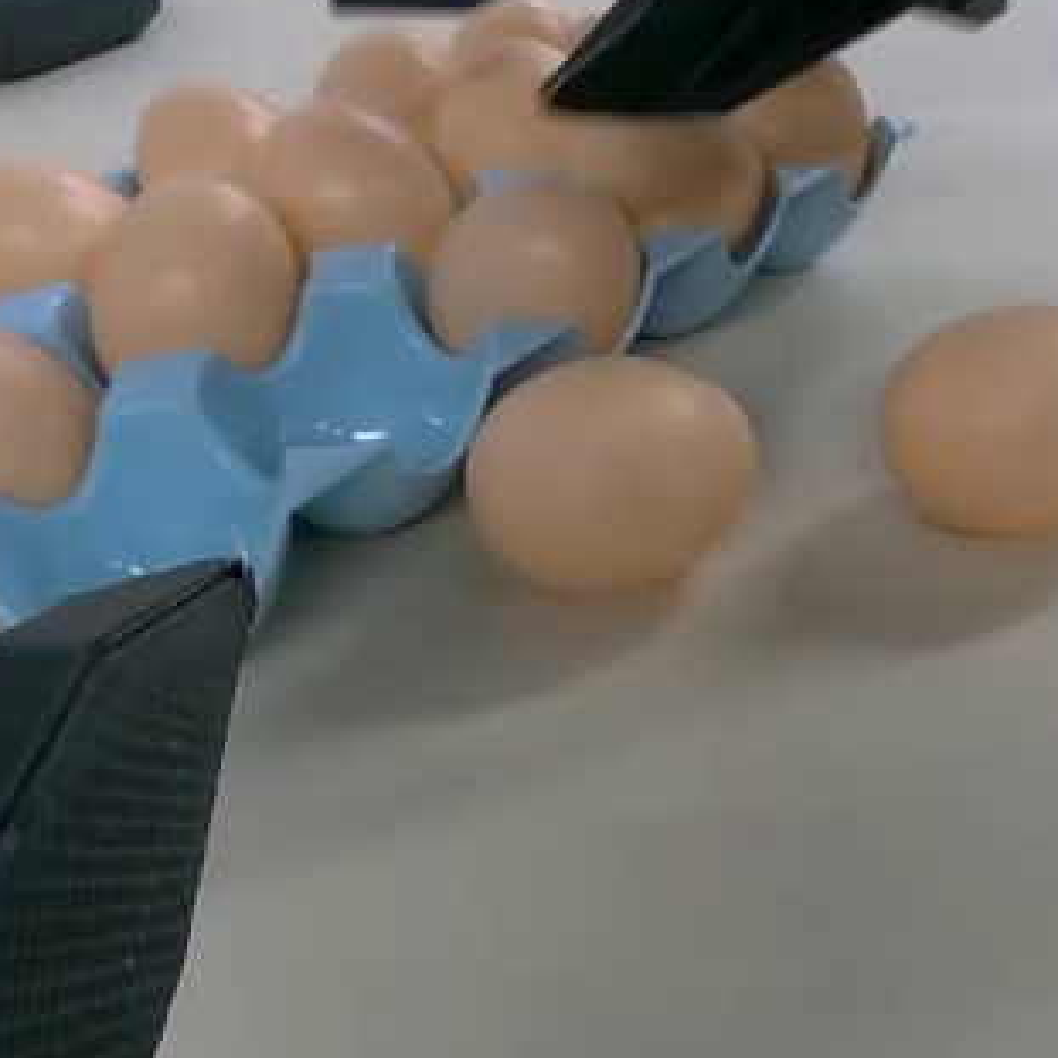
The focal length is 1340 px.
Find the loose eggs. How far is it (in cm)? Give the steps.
Location: (607, 474)
Opposite edges: (467, 476), (756, 476)
Size in pixels = 756 − 467 = 289 px
True size ≈ 4.8 cm
Distance from the camera = focal length × true size / size in pixels = 1340 × 4.8 / 289 = 22.3 cm
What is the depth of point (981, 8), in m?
0.238
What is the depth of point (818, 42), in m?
0.223
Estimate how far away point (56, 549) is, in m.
0.217
